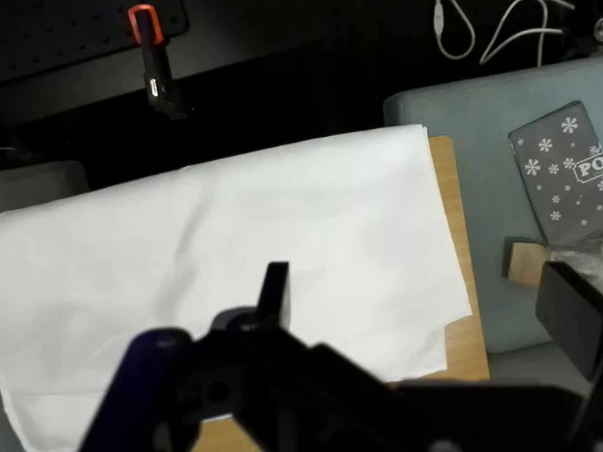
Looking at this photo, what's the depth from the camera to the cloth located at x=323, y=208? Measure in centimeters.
64.9
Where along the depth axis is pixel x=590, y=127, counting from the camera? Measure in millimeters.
982
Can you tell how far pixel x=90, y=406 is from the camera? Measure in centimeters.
67.9
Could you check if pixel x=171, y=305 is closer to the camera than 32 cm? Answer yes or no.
No.
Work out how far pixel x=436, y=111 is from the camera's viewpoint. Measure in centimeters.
96.4
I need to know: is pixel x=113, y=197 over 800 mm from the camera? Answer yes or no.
No.
